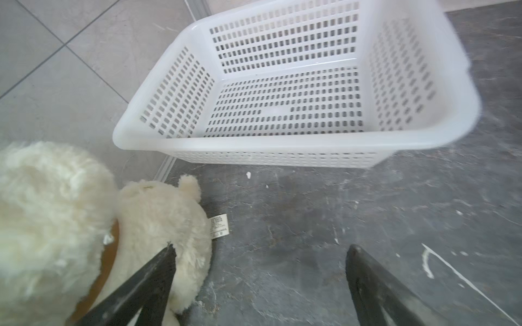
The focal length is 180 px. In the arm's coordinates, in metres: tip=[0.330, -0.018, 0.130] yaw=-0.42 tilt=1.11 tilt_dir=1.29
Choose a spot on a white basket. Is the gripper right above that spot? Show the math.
White basket: pixel (343, 79)
Going straight down, the gripper lands at: (291, 276)
Error right in the image ≈ 0.111 m
Error up in the image ≈ 0.246 m
Image right, in the arm's axes = (cos(yaw), sin(yaw)) = (cos(-0.42), sin(-0.42)) = (0.913, -0.408)
Image up, in the arm's axes = (-sin(yaw), cos(yaw)) = (0.408, 0.913)
Move = error right × image right + error up × image up = 0.111 × (0.913, -0.408) + 0.246 × (0.408, 0.913) = (0.202, 0.179) m
Target = tip + move = (0.330, -0.018) + (0.202, 0.179) = (0.532, 0.161) m
Length of the move = √(0.202² + 0.179²) = 0.270 m
Lined up (within 0.02 m)? 0.270 ≥ 0.02, so no
